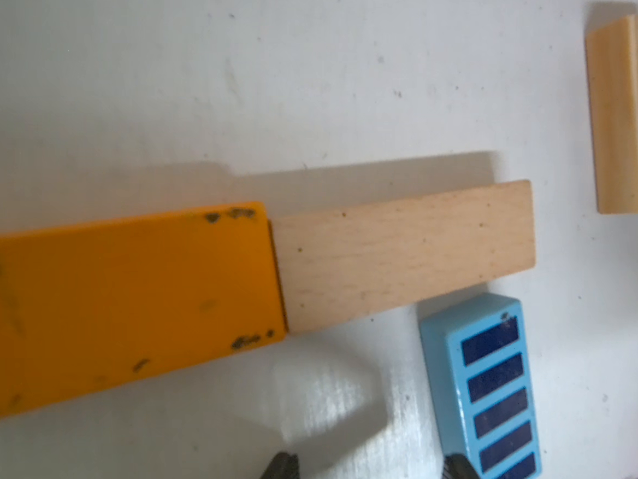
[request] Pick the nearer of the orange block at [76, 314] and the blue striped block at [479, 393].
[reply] The orange block.
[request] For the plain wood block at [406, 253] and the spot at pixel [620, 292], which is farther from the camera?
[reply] The spot at pixel [620, 292].
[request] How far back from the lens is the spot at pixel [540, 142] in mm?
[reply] Around 113 mm.
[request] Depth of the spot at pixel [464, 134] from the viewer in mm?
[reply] Around 104 mm.
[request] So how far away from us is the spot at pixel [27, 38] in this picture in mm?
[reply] Around 78 mm.
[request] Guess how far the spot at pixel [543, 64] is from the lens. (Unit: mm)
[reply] Around 112 mm.
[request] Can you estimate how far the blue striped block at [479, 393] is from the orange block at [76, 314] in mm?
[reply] Around 96 mm.
